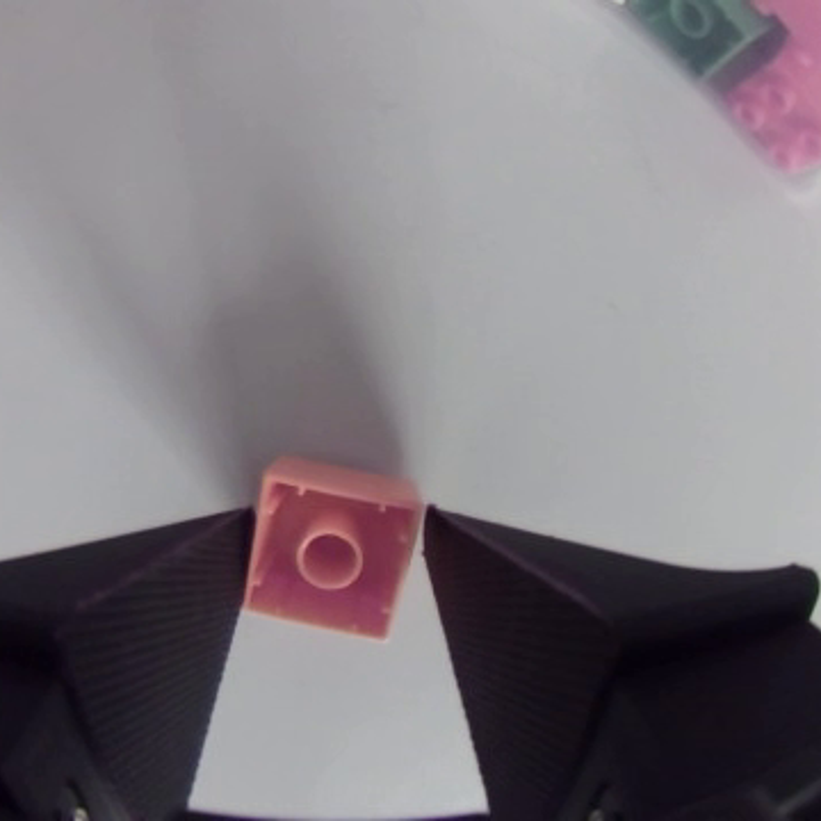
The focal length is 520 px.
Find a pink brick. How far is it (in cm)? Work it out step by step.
Position in the image: (338, 516)
Endpoints: (257, 533), (409, 562)
Span in pixels = √((409 − 257)² + (562 − 533)²) = 155 px
Physical span ≈ 3.6 cm
Distance from the camera = focal length × physical span / span in pixels = 520 × 3.6 / 155 = 12.1 cm
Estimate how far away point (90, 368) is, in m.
0.123
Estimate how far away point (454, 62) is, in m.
0.113
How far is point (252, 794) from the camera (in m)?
0.127
